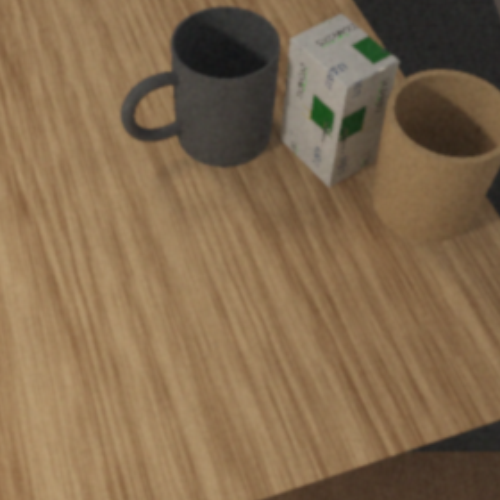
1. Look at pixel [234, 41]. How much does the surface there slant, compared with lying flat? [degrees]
90 degrees
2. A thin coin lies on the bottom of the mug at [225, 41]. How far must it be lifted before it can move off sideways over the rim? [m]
0.08 metres
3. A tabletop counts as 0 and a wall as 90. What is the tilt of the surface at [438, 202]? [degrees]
87 degrees
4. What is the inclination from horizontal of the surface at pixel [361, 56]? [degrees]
0 degrees
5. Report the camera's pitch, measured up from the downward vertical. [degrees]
34 degrees
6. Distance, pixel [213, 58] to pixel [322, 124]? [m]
0.10 metres
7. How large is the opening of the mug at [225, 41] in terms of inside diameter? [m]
0.07 metres
